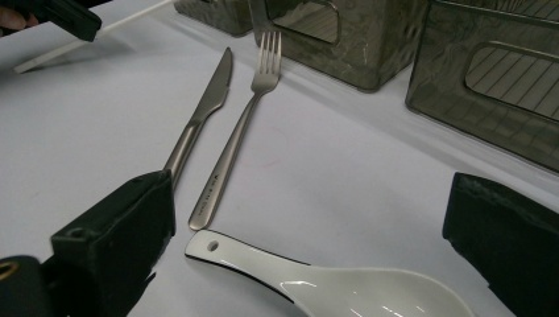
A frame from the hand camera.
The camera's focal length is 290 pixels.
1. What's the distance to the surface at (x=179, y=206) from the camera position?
About 17.7 cm.
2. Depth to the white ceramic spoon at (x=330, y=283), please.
Maybe 12.5 cm.
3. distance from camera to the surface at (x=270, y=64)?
About 27.1 cm from the camera.
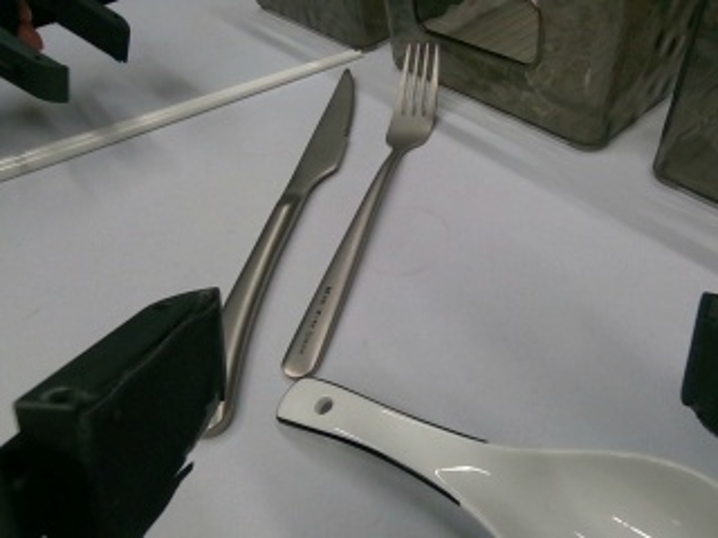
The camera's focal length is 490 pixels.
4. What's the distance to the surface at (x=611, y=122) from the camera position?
About 20.9 cm.
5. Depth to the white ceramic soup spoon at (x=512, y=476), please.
Maybe 12.3 cm.
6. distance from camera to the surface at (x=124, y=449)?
About 6.2 cm from the camera.
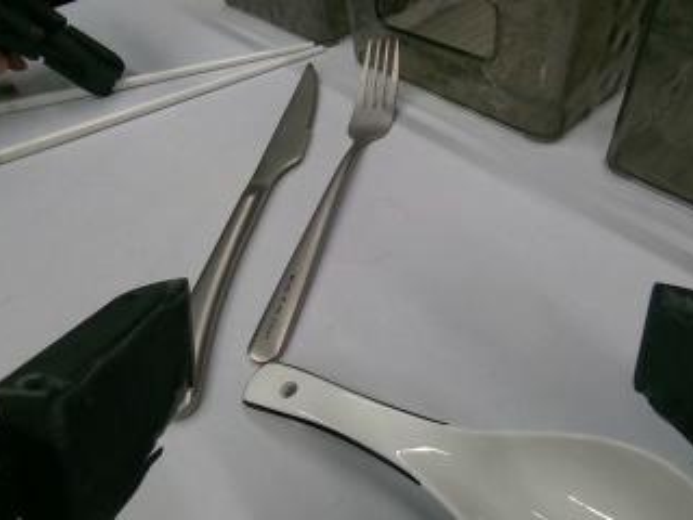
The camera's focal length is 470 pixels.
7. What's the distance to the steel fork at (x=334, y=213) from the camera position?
About 21.3 cm.
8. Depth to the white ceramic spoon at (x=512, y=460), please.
Maybe 12.3 cm.
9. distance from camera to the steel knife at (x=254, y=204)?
About 22.3 cm from the camera.
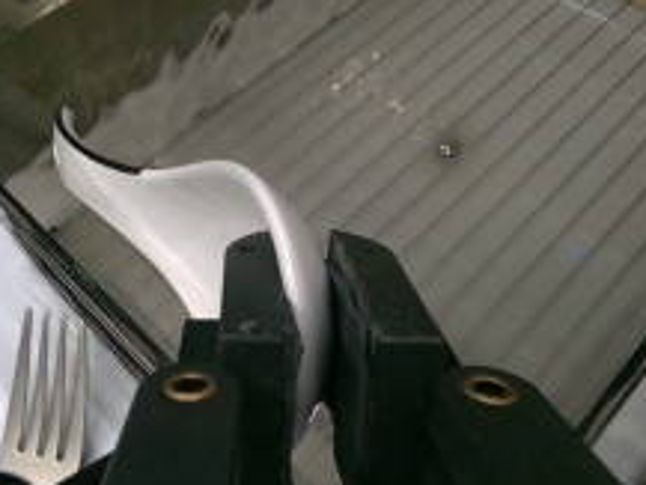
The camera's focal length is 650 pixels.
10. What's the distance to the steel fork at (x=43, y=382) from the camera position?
About 18.0 cm.
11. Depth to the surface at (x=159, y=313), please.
Maybe 19.4 cm.
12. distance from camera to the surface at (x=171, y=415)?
About 6.2 cm from the camera.
